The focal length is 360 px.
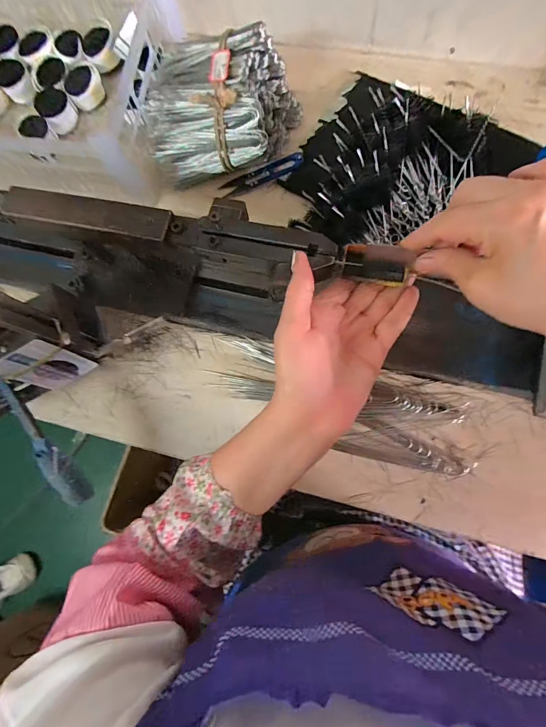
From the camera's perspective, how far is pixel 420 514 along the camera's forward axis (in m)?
0.401

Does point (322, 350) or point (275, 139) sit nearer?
point (322, 350)

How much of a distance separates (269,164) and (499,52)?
1.064 feet

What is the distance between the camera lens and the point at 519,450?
0.401m

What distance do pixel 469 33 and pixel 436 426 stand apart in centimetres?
48.9

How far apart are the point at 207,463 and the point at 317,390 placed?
0.114 m

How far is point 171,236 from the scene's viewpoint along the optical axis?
12.30 inches

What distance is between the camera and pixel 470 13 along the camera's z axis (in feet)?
1.419

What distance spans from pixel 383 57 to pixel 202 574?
643 mm

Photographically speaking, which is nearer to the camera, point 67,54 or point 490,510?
point 490,510

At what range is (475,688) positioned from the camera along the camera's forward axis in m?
0.170

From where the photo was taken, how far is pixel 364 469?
0.414 m

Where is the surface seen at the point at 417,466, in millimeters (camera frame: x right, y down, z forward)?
(163, 116, 408)

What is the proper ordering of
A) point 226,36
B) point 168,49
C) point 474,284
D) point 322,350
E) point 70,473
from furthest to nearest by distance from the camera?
point 168,49 > point 226,36 > point 70,473 > point 322,350 > point 474,284

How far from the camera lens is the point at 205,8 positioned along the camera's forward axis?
49.7 cm

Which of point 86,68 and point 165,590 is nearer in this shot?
point 165,590

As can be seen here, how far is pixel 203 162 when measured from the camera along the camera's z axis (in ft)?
1.529

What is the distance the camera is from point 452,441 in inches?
16.18

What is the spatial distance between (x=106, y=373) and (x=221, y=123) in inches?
13.14

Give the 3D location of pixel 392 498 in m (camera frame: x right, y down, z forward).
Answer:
(0.134, 0.151, 0.403)

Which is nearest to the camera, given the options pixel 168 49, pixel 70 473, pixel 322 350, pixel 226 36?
pixel 322 350

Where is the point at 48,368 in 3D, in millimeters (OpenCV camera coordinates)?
(-211, 4, 340)

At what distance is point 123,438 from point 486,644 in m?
0.395
